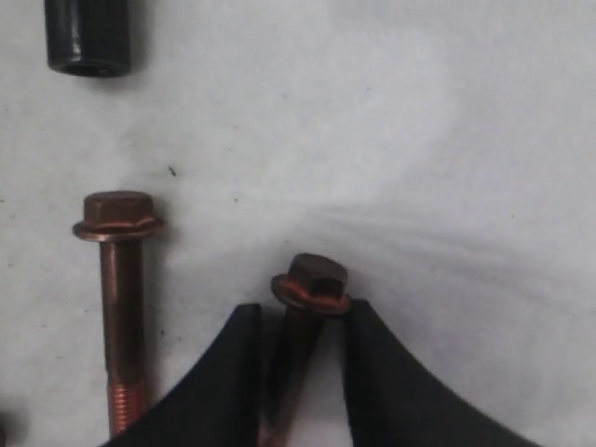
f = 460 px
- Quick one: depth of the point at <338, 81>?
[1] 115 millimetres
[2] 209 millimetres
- 1
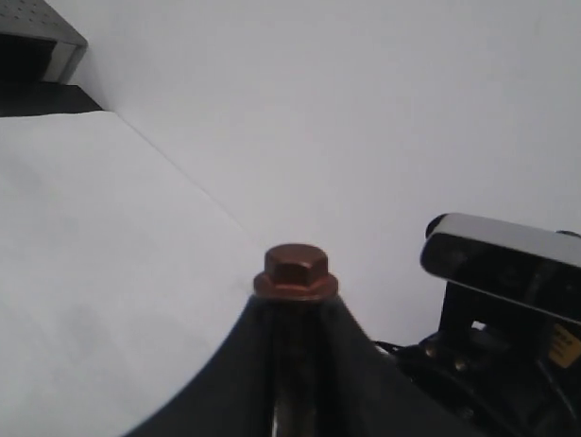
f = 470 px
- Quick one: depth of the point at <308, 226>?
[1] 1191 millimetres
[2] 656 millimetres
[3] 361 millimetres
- 2
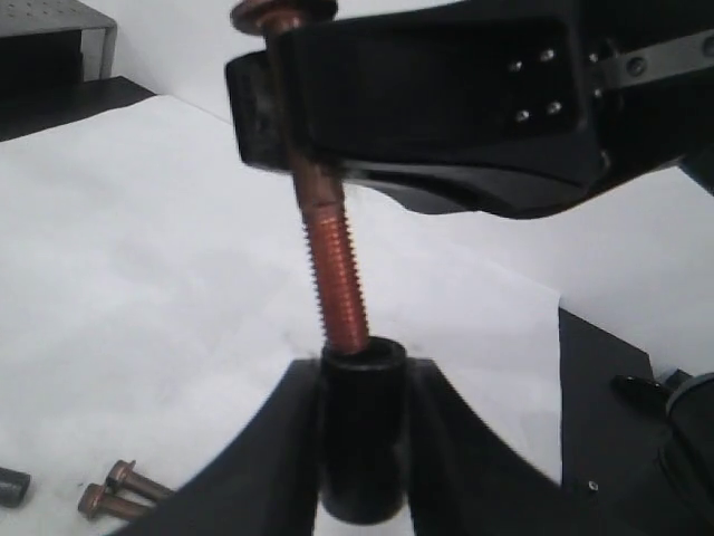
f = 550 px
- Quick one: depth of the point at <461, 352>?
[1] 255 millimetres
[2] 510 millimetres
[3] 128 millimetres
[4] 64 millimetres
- 2
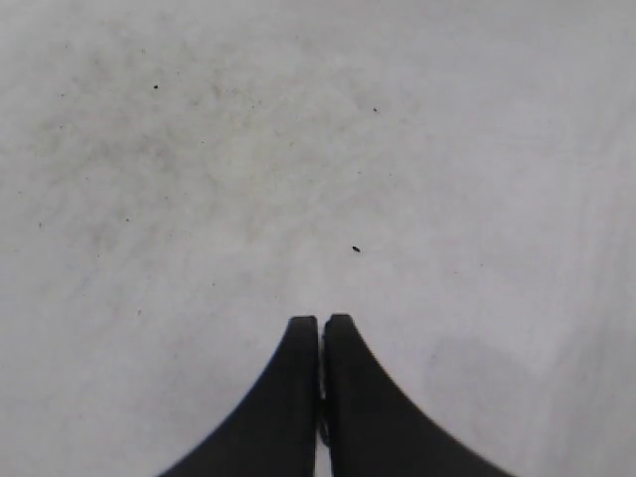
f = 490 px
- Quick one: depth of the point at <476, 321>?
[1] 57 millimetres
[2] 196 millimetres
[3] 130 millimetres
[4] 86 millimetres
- 2
